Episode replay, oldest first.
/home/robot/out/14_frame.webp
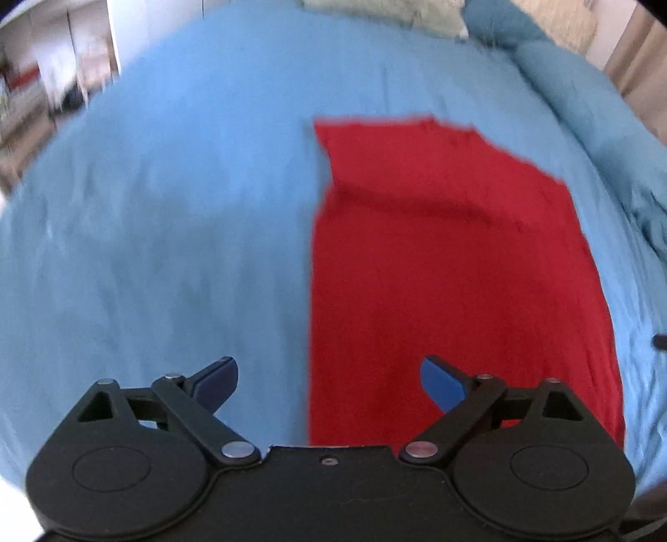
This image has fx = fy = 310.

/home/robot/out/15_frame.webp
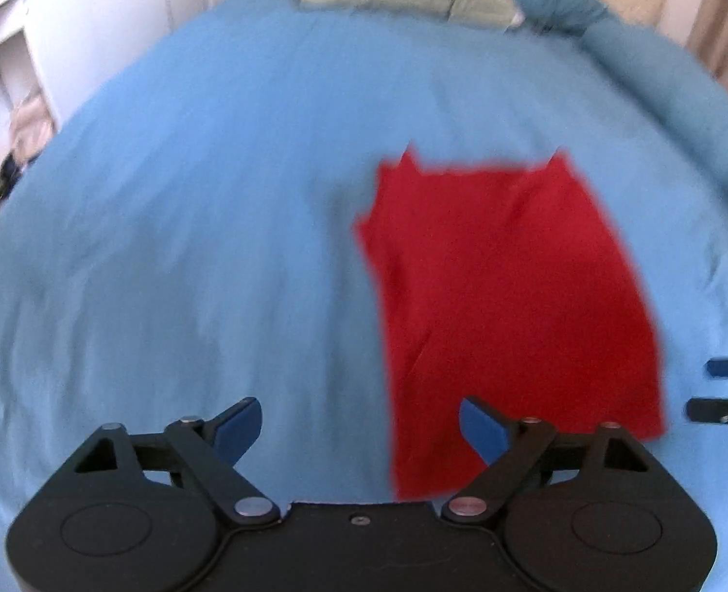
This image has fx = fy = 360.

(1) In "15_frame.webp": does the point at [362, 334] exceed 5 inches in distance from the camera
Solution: yes
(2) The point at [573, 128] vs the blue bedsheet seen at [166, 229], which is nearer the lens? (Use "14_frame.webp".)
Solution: the blue bedsheet seen at [166, 229]
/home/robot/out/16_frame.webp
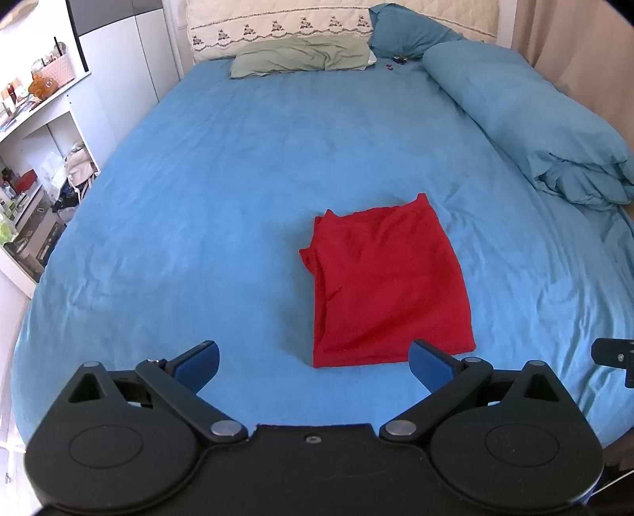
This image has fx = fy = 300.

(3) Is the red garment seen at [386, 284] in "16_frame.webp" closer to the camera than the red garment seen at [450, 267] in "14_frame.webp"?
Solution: no
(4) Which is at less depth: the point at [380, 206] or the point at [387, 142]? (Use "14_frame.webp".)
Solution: the point at [380, 206]
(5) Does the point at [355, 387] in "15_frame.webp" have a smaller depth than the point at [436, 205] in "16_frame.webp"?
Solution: yes
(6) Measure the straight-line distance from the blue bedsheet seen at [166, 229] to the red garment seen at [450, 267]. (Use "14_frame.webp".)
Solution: 11.9 inches
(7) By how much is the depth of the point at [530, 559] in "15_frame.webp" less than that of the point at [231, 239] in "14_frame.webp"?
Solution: 9.9 inches
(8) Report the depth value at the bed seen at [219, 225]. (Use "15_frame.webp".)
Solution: 10.6 inches
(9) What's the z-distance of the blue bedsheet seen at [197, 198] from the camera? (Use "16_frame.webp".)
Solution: 22.6 inches
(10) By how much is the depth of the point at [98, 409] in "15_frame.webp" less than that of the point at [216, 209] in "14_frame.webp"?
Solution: 5.2 inches
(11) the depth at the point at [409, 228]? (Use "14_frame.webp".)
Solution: 13.1 inches
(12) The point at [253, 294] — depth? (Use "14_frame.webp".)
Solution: 10.6 inches
